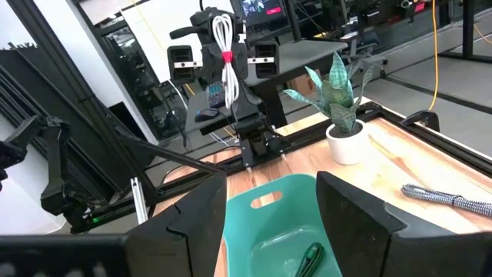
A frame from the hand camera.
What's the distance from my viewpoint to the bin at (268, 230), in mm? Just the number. 477
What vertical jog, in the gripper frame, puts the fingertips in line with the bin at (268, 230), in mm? 276 down
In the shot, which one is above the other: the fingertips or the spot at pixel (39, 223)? the fingertips
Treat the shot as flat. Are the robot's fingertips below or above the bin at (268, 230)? above
